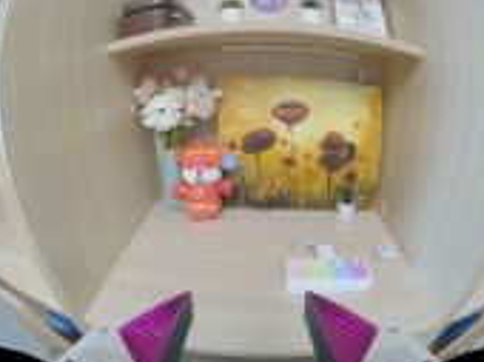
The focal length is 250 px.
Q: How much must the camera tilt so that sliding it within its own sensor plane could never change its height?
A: Around 65°
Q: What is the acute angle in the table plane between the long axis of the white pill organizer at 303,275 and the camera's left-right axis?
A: Around 8°
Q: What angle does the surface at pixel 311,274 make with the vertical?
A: Around 88°
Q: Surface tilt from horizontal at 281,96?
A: Around 78°
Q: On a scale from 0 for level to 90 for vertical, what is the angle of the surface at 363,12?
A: Around 73°
